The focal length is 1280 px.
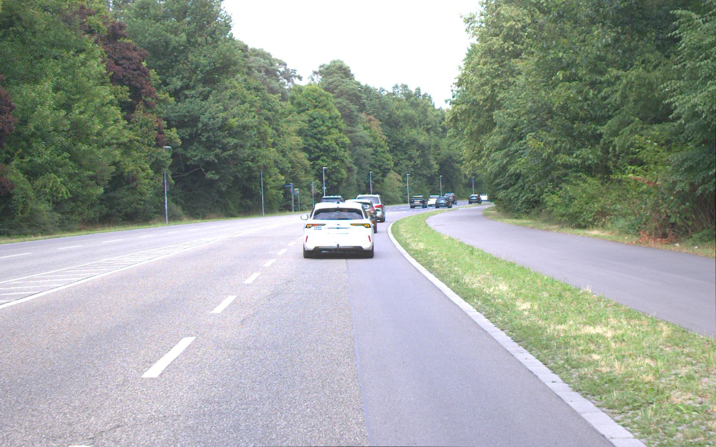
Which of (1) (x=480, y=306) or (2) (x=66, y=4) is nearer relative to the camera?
(1) (x=480, y=306)

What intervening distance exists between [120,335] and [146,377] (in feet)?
11.0

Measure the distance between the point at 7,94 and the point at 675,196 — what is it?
35044mm

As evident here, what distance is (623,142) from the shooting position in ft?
136

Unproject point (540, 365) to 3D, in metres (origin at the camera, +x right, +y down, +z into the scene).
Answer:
(1.68, 1.33, 11.62)

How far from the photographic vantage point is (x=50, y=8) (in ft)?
226

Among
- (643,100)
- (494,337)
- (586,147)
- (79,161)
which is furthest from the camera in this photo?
(79,161)

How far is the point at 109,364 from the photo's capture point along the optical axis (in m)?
11.5

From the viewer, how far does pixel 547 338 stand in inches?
523

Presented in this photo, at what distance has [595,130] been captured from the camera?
45.4 meters

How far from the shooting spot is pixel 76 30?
6918 centimetres

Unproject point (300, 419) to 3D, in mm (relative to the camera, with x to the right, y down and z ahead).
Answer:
(-376, 1354, 8651)

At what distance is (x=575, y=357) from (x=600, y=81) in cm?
3486

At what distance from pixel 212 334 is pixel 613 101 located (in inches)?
1282

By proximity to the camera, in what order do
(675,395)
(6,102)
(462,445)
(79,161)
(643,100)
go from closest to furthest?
(462,445) < (675,395) < (643,100) < (6,102) < (79,161)

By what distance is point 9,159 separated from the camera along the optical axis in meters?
59.2

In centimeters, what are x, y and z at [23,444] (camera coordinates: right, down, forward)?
(-204, 138, 785)

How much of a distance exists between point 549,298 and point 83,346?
7.34m

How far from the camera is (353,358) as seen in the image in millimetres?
11960

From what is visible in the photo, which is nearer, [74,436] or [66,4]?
[74,436]

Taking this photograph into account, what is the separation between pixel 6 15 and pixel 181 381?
62.9 meters

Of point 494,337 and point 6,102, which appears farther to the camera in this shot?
point 6,102

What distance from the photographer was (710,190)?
2874cm
